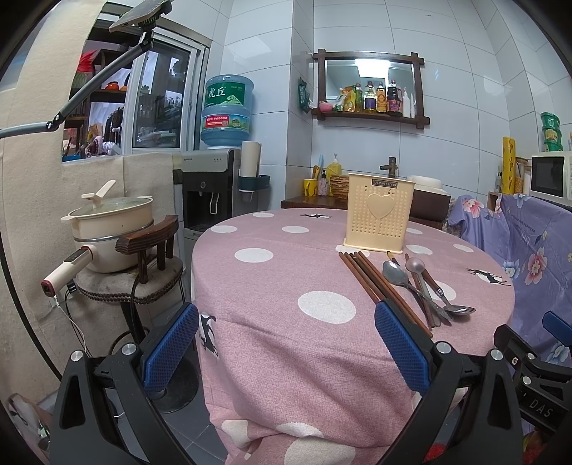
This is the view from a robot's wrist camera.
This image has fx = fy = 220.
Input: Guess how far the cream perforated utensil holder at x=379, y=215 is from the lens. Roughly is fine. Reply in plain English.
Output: 42 cm, roughly.
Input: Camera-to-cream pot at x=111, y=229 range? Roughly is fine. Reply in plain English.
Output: That's 42 cm.
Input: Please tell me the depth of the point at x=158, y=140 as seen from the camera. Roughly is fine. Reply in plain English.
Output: It's roughly 92 cm from the lens.
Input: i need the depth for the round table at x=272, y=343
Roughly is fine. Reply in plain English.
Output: 20 cm from the camera.
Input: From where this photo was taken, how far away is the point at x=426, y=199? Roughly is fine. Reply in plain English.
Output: Around 79 cm.
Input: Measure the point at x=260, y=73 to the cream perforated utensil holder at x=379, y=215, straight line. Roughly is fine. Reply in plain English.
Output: About 112 cm, straight-line.
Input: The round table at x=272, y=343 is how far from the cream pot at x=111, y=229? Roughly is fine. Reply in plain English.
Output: Looks like 49 cm.
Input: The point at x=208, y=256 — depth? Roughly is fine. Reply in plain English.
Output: Estimated at 38 cm.
